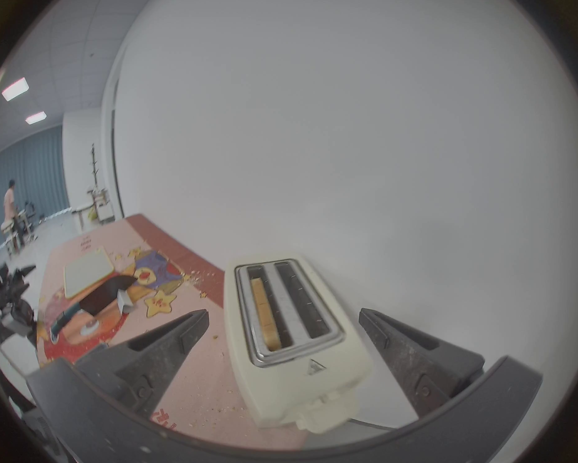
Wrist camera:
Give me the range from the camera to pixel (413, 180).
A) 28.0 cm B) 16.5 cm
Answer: B
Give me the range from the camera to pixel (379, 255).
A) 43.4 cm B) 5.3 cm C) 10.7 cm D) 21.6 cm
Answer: D
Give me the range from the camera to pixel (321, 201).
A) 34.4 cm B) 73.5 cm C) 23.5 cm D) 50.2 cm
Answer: C
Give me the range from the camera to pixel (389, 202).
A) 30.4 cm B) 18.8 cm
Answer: B
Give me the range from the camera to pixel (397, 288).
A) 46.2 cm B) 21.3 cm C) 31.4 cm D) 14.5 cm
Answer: B
